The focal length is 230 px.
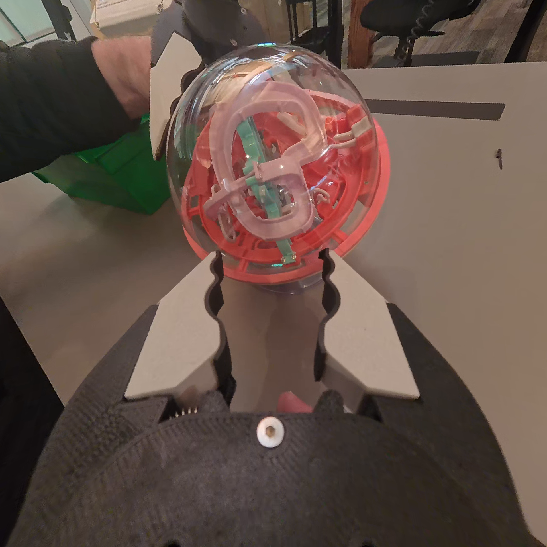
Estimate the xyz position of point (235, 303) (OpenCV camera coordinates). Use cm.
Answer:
(-4.0, 3.1, 23.8)

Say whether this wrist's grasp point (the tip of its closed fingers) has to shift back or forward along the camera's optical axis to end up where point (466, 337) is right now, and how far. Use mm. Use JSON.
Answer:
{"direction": "forward", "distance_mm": 23}

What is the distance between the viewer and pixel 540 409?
5.69 inches

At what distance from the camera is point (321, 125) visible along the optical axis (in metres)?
0.13

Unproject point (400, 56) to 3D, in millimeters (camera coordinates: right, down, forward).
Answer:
(683, -1160, 1229)

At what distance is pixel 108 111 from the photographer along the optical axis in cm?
26.0

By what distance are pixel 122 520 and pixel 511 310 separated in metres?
0.25

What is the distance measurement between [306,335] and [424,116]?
1.291ft

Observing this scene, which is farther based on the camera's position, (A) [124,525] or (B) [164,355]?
(B) [164,355]

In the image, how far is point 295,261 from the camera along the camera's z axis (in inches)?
5.69

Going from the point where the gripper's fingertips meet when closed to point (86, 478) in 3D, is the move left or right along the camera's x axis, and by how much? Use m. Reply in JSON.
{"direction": "left", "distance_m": 0.038}

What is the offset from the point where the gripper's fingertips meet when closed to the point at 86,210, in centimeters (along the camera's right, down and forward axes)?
(-33.8, -9.9, 26.1)

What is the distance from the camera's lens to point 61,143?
26.9cm

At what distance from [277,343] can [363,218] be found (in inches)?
4.98

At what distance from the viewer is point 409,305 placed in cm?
19.8

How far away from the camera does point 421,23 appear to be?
1.10 metres

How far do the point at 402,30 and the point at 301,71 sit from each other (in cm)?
174.9

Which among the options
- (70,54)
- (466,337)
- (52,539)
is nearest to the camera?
(52,539)

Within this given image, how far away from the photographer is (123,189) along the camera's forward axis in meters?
0.31

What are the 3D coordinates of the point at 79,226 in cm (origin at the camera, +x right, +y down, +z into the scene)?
(-32.6, -7.9, 38.7)

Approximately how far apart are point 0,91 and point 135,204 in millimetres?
155

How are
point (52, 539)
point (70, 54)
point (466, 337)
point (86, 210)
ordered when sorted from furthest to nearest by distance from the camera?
point (86, 210) > point (70, 54) > point (466, 337) > point (52, 539)

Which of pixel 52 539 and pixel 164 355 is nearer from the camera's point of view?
pixel 52 539

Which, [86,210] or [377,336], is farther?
[86,210]

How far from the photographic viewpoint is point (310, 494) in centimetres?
4.1

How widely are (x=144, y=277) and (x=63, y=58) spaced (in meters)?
0.24

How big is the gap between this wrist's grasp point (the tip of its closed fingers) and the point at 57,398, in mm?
304
